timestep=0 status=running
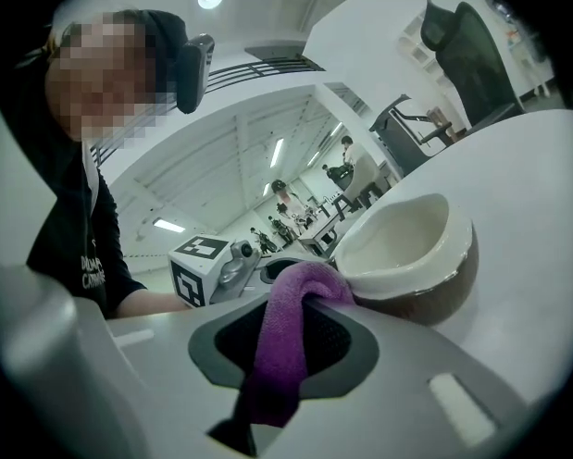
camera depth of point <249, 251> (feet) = 0.6
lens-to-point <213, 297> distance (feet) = 0.4
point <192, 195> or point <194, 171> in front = point <194, 171>
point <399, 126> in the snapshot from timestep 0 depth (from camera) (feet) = 3.7
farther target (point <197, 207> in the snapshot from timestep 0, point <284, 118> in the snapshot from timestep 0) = point <197, 207> in the snapshot from timestep 0
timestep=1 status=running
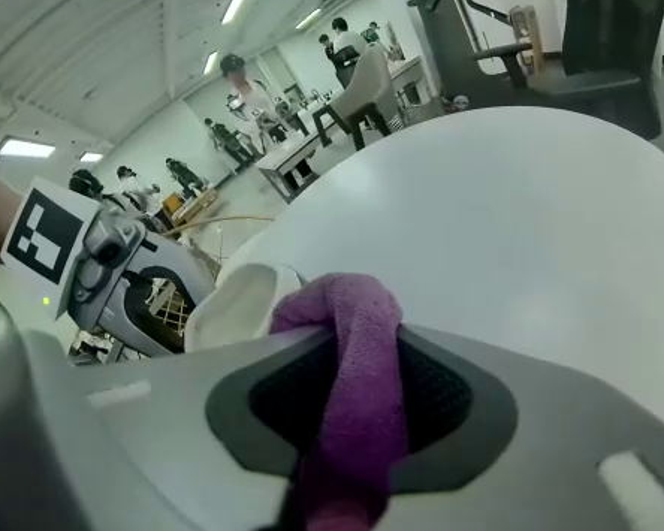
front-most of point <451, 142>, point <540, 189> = point <540, 189>
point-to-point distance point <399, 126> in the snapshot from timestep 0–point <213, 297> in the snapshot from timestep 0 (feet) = 7.1
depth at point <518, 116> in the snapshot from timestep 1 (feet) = 0.6
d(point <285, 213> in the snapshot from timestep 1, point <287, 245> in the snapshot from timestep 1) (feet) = 0.3
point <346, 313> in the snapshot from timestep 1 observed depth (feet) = 0.3
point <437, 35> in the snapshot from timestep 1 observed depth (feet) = 3.3
